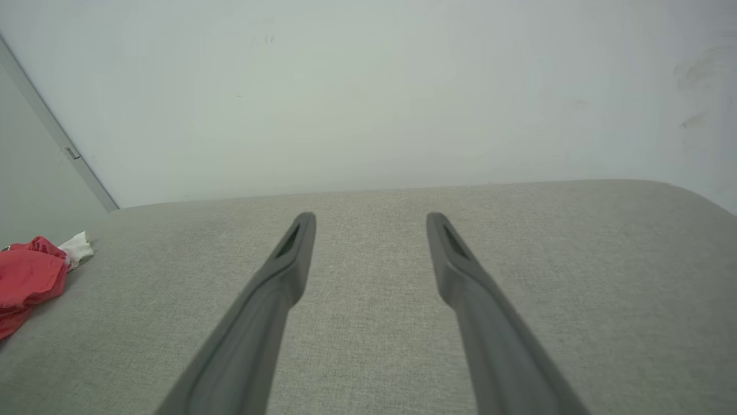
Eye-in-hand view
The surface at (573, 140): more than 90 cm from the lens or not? no
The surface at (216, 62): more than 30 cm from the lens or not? yes
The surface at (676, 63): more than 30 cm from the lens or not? yes
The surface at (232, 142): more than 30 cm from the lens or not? yes
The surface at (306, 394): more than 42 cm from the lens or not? no
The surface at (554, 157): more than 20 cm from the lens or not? yes
